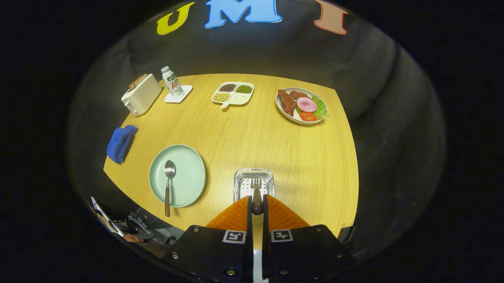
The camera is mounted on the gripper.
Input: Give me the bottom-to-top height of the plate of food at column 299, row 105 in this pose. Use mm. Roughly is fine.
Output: 40 millimetres
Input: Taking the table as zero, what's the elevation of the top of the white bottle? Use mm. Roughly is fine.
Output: 195 millimetres
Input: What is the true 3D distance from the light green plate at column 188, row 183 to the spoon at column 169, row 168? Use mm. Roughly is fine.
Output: 78 millimetres
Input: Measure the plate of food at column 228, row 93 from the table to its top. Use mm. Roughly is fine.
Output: 21 millimetres
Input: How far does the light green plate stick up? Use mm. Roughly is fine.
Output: 22 millimetres
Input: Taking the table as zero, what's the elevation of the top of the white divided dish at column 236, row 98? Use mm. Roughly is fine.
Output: 19 millimetres
